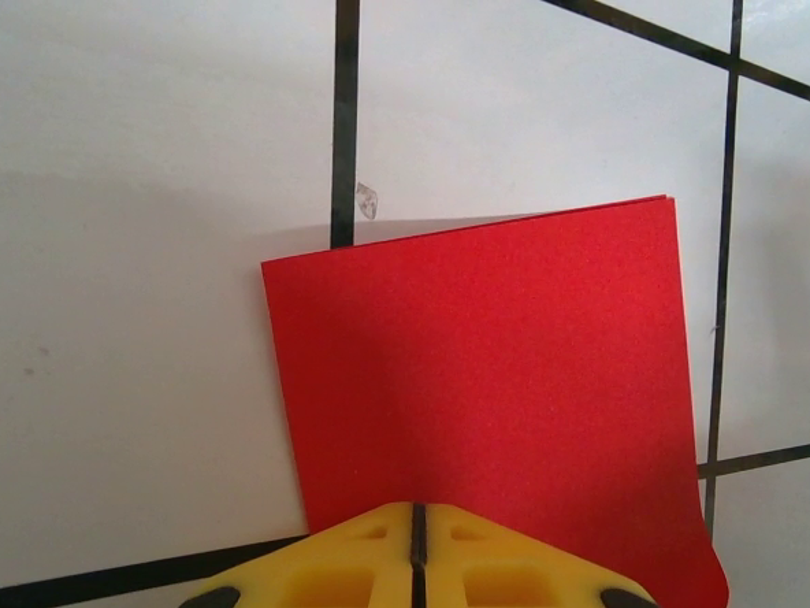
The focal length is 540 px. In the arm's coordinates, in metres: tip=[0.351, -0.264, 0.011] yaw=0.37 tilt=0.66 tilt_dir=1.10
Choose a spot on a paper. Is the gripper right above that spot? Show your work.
Paper: pixel (497, 370)
Going straight down, the gripper lands at: (413, 524)
Offset right in the picture ~ 0.017 m
Offset up in the picture ~ 0.027 m
Picture right, in the arm's axes = (cos(yaw), sin(yaw)) = (cos(0.37), sin(0.37)) = (0.932, 0.362)
Picture up, in the arm's axes = (-sin(yaw), cos(yaw)) = (-0.362, 0.932)
Move = offset right * picture right + offset up * picture up = 0.017 * (0.932, 0.362) + 0.027 * (-0.362, 0.932) = (0.006, 0.031) m
Goal = tip + move = (0.351, -0.264) + (0.006, 0.031) = (0.357, -0.233) m
Length of the move = sqrt(0.006**2 + 0.031**2) = 0.032 m
Lined up (within 0.02 m)? 0.032 >= 0.02, so no
